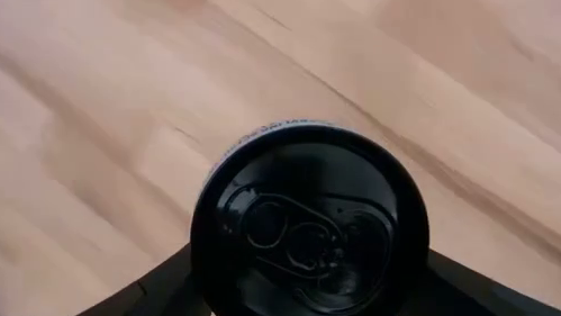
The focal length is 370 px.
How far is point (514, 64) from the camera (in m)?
0.217
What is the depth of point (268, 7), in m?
0.244
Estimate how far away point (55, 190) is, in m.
0.294
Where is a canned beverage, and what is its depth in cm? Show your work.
Location: (310, 234)
Endpoints: (207, 182), (406, 295)
Apparent size = √((406 − 207)² + (295 − 182)²) = 229 px
Actual size ≈ 5.3 cm
Distance = focal length × actual size ÷ apparent size = 370 × 5.3 ÷ 229 = 8.6 cm
